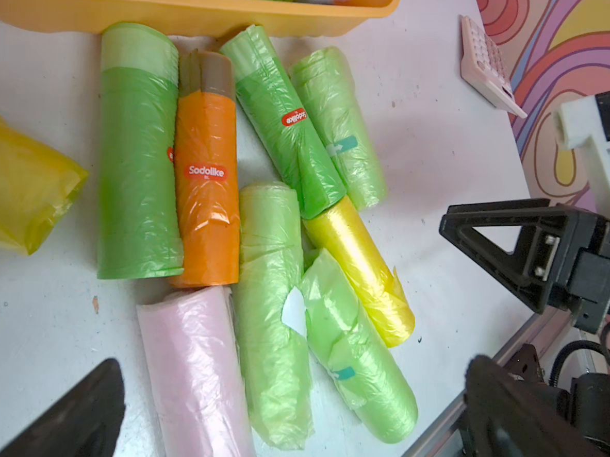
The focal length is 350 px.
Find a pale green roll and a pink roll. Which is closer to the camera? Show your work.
Pale green roll: at (349, 349), depth ≈ 25.8 cm
Pink roll: at (187, 334), depth ≈ 19.4 cm
Depths: 19.4 < 25.8
Answer: pink roll
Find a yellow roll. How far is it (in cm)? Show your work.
Pixel: (339, 233)
Edge pixels: (325, 211), (404, 340)
Size in pixels = √((404 − 325)² + (340 − 211)²) = 151 px
Actual size ≈ 12.8 cm
Distance from the camera = focal length × actual size ÷ size in pixels = 350 × 12.8 ÷ 151 = 29.7 cm
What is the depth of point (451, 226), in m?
0.269
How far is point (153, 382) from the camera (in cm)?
19.8
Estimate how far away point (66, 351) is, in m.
0.196
